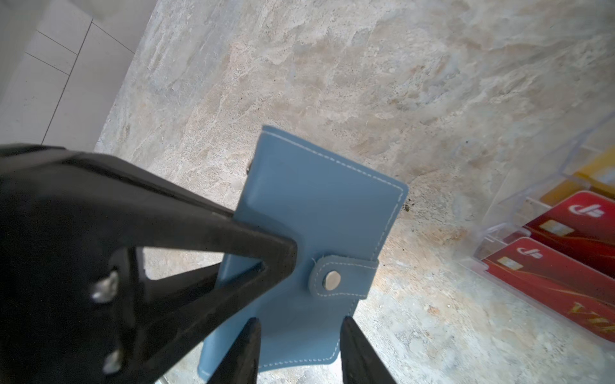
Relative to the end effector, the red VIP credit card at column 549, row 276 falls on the right.
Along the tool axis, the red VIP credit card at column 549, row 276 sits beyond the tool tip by 3.7 centimetres.
